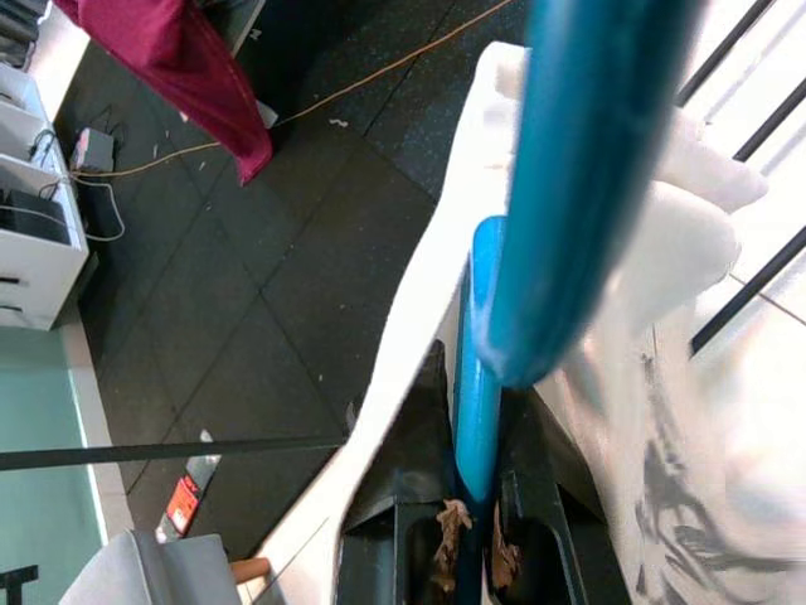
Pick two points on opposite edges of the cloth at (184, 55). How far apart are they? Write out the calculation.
Physical span ≈ 17.8 cm
Endpoints: (153, 88), (212, 27)
Apparent span = √((212 - 153)² + (88 - 27)²) = 85 px
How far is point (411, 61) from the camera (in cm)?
104.7
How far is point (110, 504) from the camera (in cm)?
136.6
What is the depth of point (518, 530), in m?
0.06
